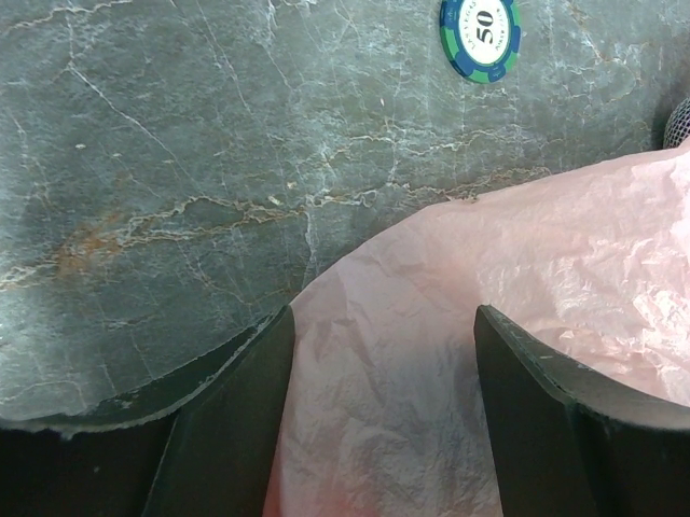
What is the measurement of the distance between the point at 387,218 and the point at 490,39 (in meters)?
0.081

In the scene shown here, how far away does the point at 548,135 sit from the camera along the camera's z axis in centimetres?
20.3

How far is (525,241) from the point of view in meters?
0.148

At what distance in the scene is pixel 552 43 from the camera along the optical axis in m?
0.195

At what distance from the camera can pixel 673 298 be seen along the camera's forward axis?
0.469ft

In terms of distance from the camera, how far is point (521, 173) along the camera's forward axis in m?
0.198

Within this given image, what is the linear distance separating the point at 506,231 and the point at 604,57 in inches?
5.13

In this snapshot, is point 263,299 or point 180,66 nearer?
point 180,66

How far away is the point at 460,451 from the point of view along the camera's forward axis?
0.432 ft

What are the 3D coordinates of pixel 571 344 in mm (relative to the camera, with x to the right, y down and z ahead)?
(70, 27, 138)

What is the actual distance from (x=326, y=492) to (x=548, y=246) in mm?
101

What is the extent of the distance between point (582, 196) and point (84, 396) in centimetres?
16.3

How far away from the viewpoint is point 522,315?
14.2 cm

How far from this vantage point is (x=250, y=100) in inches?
5.46

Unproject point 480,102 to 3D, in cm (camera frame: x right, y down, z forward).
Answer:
(5.4, -6.2, 18.1)

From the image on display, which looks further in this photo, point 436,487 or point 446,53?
point 446,53

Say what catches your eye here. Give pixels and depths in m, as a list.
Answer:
- poker chip (480, 25): 0.171 m
